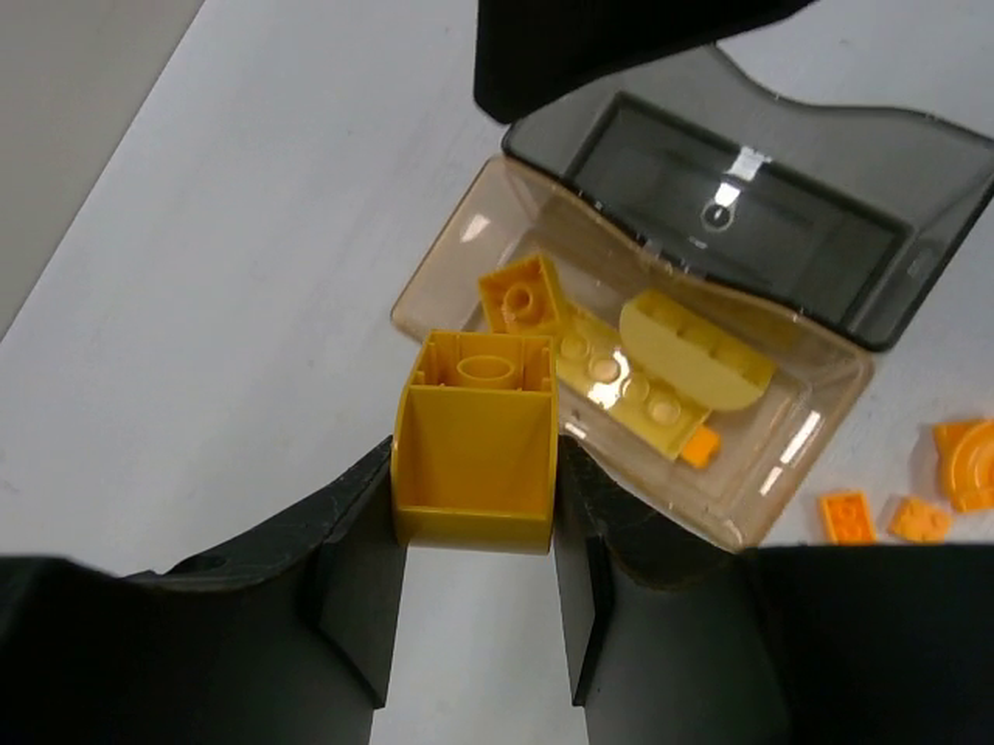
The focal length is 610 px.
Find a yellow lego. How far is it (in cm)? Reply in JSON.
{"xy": [477, 418], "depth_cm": 12.3}
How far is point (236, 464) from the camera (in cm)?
32.6
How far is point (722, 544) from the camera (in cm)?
26.1
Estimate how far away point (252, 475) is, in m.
0.32
